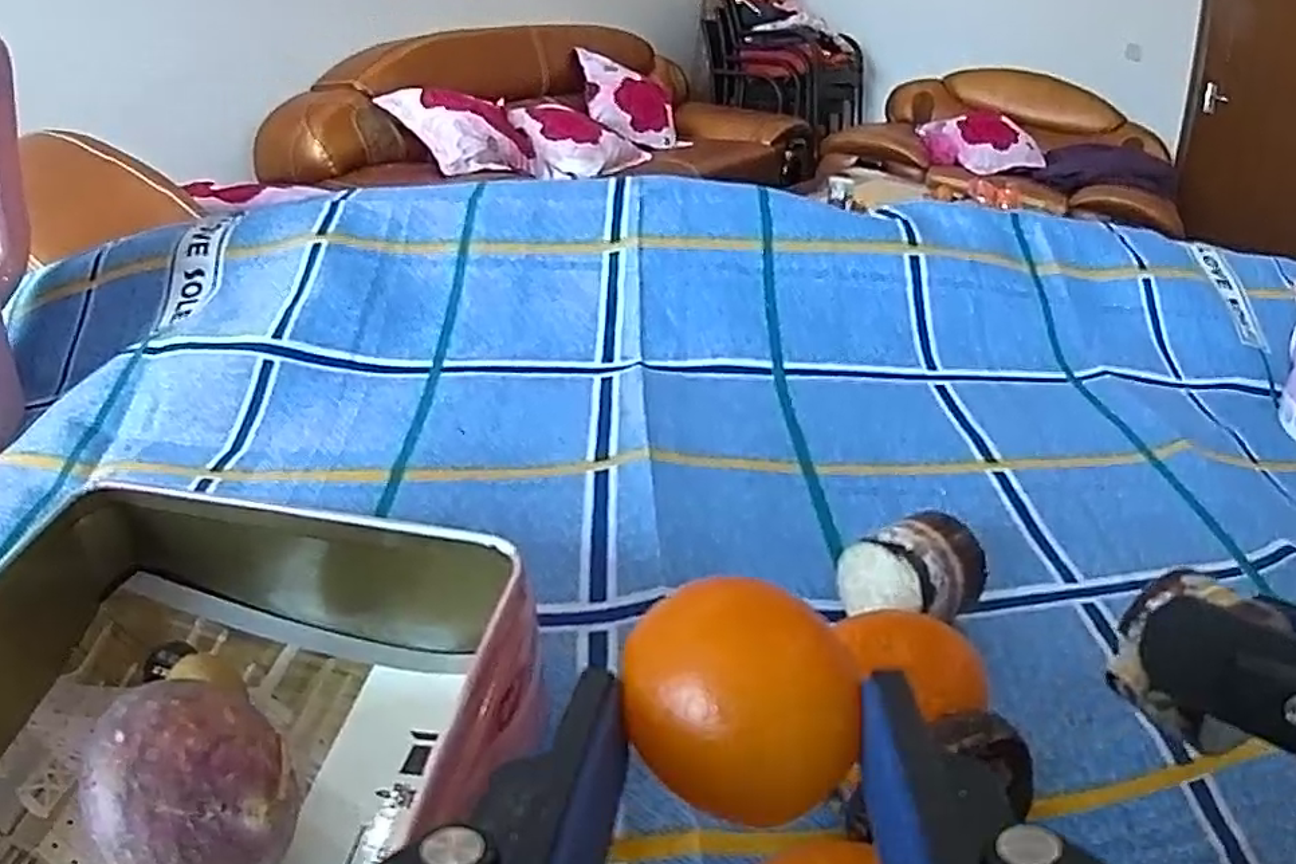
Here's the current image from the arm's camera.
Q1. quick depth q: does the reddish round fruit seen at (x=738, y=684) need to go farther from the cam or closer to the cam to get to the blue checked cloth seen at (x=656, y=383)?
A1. farther

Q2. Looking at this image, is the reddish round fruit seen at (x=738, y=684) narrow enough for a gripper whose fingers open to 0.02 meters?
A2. no

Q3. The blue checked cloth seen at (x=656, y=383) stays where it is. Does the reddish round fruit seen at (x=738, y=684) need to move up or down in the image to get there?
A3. up

